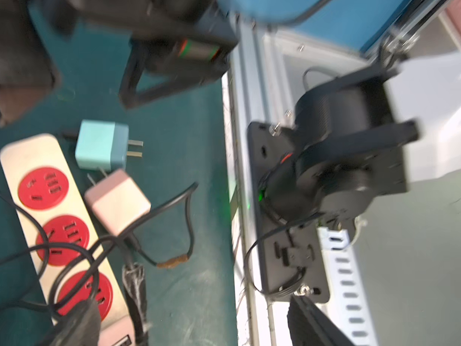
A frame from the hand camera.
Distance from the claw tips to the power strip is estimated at 167 mm.
